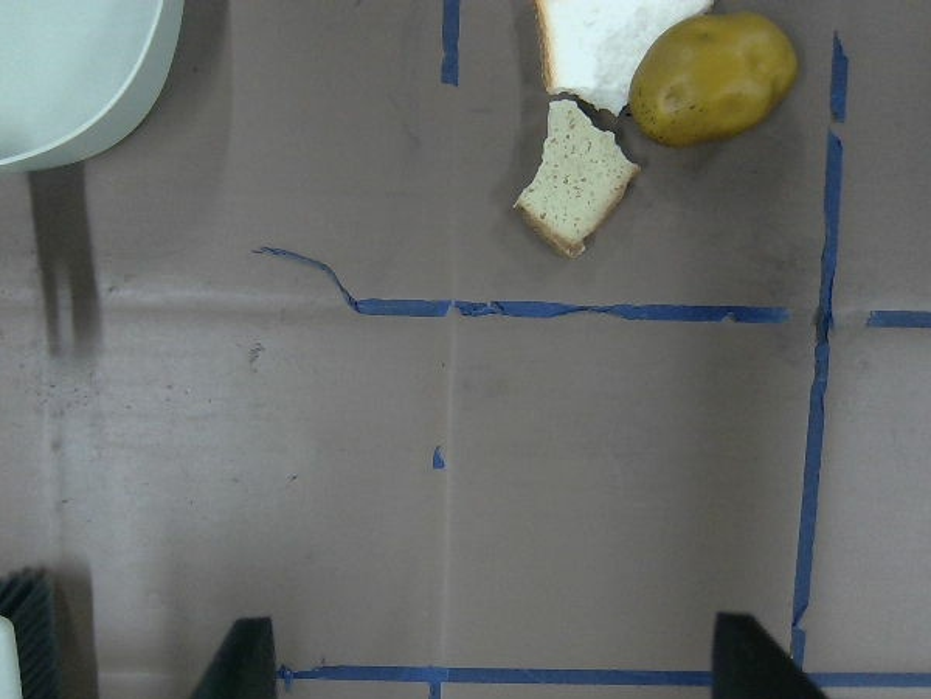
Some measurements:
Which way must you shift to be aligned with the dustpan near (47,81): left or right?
That's left.
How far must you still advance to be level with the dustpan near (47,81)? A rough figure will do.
About 29 centimeters along the axis.
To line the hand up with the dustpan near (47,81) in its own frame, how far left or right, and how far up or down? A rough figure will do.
Move the gripper 25 centimeters to the left and 20 centimeters up.
